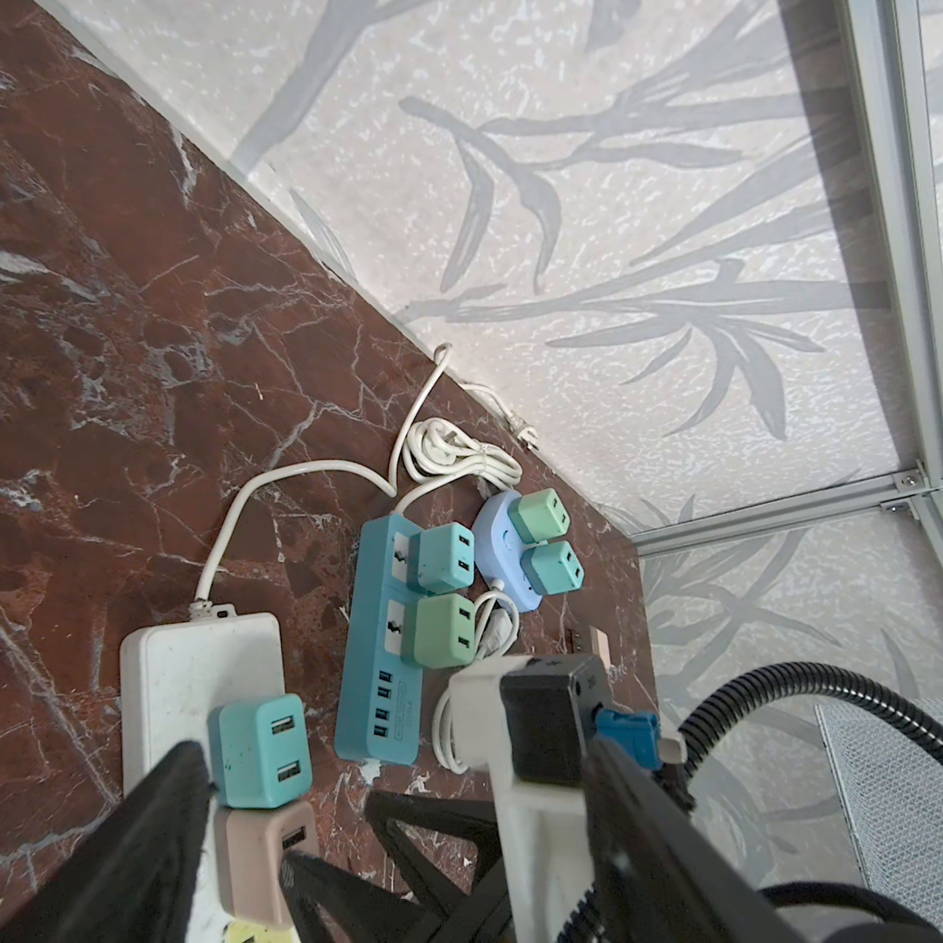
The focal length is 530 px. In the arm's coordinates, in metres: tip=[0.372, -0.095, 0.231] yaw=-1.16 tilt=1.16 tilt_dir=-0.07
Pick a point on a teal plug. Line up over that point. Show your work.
Teal plug: at (260, 748)
Where the gripper would land: (10, 773)
Error right in the picture ≈ 0.072 m
Error up in the picture ≈ 0.008 m
Picture right, in the arm's axes = (cos(yaw), sin(yaw)) = (cos(-1.16), sin(-1.16)) = (0.399, -0.917)
Picture up, in the arm's axes = (-sin(yaw), cos(yaw)) = (0.917, 0.399)
Move = error right × picture right + error up × picture up = 0.072 × (0.399, -0.917) + 0.008 × (0.917, 0.399) = (0.036, -0.063) m
Target = tip + move = (0.372, -0.095) + (0.036, -0.063) = (0.408, -0.158) m
Length of the move = √(0.036² + (-0.063)²) = 0.073 m
Already lined up (within 0.02 m)? 0.073 ≥ 0.02, so no
